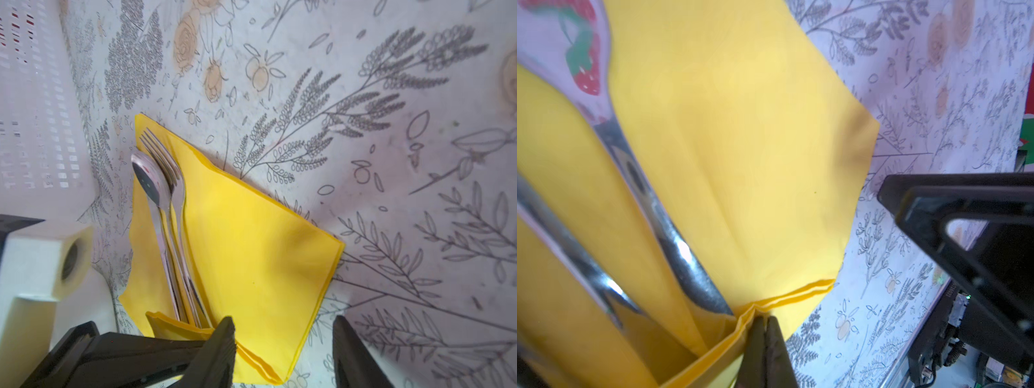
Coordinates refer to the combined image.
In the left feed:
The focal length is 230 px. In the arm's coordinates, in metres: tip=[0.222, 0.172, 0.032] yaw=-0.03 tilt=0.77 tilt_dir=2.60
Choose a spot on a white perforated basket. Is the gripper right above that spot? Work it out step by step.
White perforated basket: at (13, 106)
Spot straight below the gripper: (308, 308)
Offset right in the picture ≈ -0.325 m
Offset up in the picture ≈ 0.123 m
Picture right, in the arm's axes = (cos(yaw), sin(yaw)) = (cos(-0.03), sin(-0.03)) = (1.000, -0.030)
Picture up, in the arm's axes = (-sin(yaw), cos(yaw)) = (0.030, 1.000)
Move = offset right × picture right + offset up × picture up = -0.325 × (1.000, -0.030) + 0.123 × (0.030, 1.000) = (-0.321, 0.133) m
Goal = tip + move = (0.222, 0.172) + (-0.321, 0.133) = (-0.099, 0.305) m
Length of the move = √((-0.321)² + 0.133²) = 0.347 m
Lined up (within 0.02 m)? 0.347 ≥ 0.02, so no
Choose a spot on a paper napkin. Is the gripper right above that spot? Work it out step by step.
Paper napkin: at (250, 255)
Spot straight below the gripper: (308, 308)
Offset right in the picture ≈ -0.037 m
Offset up in the picture ≈ 0.017 m
Picture right, in the arm's axes = (cos(yaw), sin(yaw)) = (cos(-0.03), sin(-0.03)) = (1.000, -0.030)
Picture up, in the arm's axes = (-sin(yaw), cos(yaw)) = (0.030, 1.000)
Move = offset right × picture right + offset up × picture up = -0.037 × (1.000, -0.030) + 0.017 × (0.030, 1.000) = (-0.036, 0.018) m
Goal = tip + move = (0.222, 0.172) + (-0.036, 0.018) = (0.186, 0.190) m
Length of the move = √((-0.036)² + 0.018²) = 0.040 m
Lined up (within 0.02 m)? 0.040 ≥ 0.02, so no
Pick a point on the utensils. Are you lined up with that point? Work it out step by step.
Utensils: at (178, 199)
Spot straight below the gripper: (308, 308)
Offset right in the picture ≈ -0.112 m
Offset up in the picture ≈ 0.041 m
Picture right, in the arm's axes = (cos(yaw), sin(yaw)) = (cos(-0.03), sin(-0.03)) = (1.000, -0.030)
Picture up, in the arm's axes = (-sin(yaw), cos(yaw)) = (0.030, 1.000)
Move = offset right × picture right + offset up × picture up = -0.112 × (1.000, -0.030) + 0.041 × (0.030, 1.000) = (-0.111, 0.044) m
Goal = tip + move = (0.222, 0.172) + (-0.111, 0.044) = (0.111, 0.216) m
Length of the move = √((-0.111)² + 0.044²) = 0.119 m
Lined up (within 0.02 m)? 0.119 ≥ 0.02, so no
